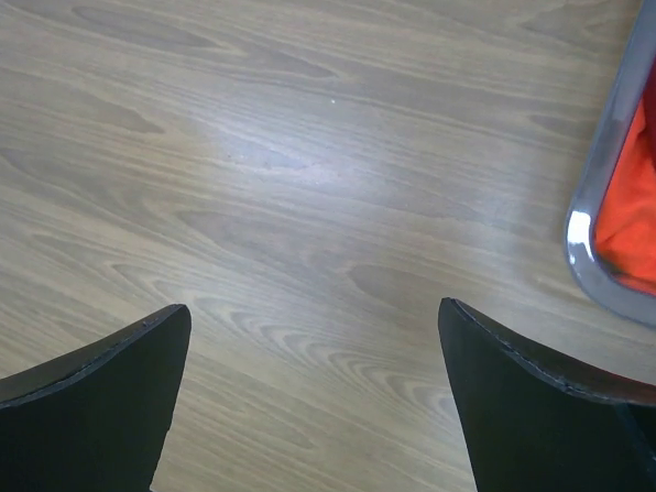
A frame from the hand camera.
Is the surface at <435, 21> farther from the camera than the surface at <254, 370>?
No
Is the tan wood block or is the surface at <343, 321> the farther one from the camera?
This photo doesn't show any tan wood block.
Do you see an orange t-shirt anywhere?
Yes
